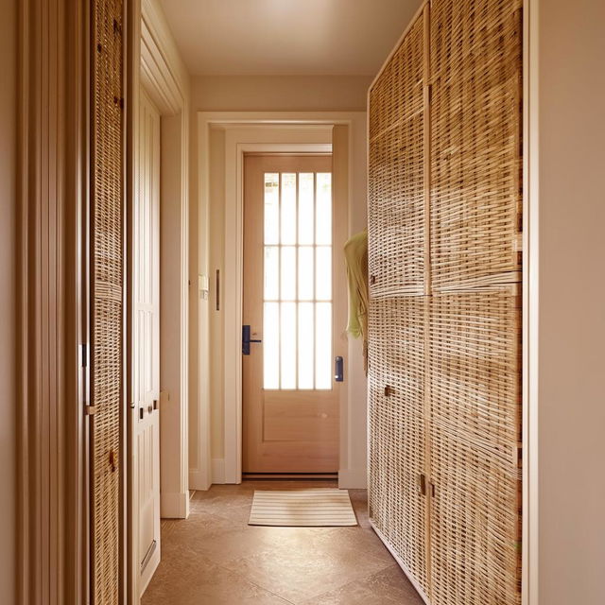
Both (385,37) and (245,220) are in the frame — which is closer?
(385,37)

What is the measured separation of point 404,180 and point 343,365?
1671 millimetres

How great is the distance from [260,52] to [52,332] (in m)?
2.57

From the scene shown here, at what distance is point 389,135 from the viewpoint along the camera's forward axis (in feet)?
8.87

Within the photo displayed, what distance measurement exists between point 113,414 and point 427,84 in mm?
1608

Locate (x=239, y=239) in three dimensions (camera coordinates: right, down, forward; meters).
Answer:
(-0.42, -0.42, 3.92)

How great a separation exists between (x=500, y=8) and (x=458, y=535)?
5.18 feet

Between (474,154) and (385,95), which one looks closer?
(474,154)

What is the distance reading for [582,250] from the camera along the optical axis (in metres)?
1.20

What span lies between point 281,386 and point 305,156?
160cm

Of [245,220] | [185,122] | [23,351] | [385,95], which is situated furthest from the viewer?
[245,220]

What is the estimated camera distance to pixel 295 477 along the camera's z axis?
4043 millimetres

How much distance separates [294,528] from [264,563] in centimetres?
47

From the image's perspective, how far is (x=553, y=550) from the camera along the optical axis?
134cm

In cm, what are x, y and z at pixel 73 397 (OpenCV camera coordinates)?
(-56, 23, 143)

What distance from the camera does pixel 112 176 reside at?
1754mm

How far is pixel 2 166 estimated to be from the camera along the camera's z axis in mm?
1095

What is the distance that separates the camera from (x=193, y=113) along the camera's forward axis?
3.72 metres

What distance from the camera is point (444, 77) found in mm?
2041

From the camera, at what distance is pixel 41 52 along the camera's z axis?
1.24 meters

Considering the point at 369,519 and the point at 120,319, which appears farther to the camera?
the point at 369,519

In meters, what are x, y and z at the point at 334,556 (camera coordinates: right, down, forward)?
(0.15, 1.21, 2.80)

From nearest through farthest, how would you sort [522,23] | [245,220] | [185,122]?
[522,23] → [185,122] → [245,220]
